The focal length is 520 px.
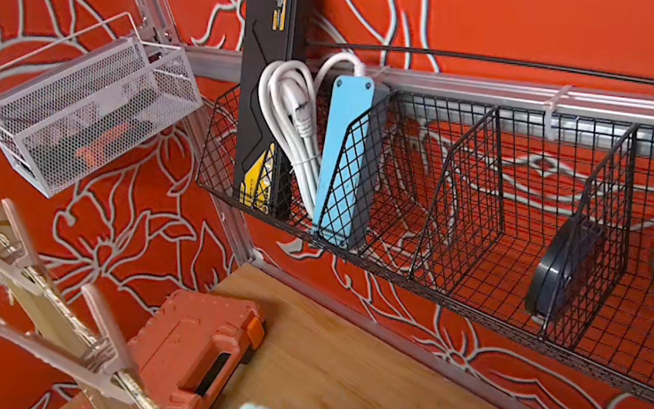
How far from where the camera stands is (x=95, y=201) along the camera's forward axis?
2.830ft

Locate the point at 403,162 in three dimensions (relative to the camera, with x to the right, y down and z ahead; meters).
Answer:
(0.091, -0.044, 0.625)

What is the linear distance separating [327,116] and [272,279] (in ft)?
1.523

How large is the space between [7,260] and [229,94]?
567mm

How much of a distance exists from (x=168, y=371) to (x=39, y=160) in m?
0.331

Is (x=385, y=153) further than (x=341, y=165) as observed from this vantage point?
Yes

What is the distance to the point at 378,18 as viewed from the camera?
1.794ft

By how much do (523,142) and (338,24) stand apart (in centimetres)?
23.7

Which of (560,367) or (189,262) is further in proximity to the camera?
(189,262)

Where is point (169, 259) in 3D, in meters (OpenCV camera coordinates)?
(-0.301, 0.101, 0.982)

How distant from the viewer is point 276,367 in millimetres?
797

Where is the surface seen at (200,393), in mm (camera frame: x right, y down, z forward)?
(-187, 262, 742)

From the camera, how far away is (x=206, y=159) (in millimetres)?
974

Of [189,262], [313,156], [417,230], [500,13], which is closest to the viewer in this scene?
[500,13]

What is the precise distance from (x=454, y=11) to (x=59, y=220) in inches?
26.37

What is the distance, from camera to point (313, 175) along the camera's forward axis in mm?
555

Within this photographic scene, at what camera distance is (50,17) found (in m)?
0.761

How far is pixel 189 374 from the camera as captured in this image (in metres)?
0.750

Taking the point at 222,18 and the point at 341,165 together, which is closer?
the point at 341,165

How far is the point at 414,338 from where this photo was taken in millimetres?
790

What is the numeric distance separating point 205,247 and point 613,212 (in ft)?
2.548

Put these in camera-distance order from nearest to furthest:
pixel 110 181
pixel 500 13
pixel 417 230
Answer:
pixel 500 13, pixel 417 230, pixel 110 181

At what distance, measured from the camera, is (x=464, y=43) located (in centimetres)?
48.7
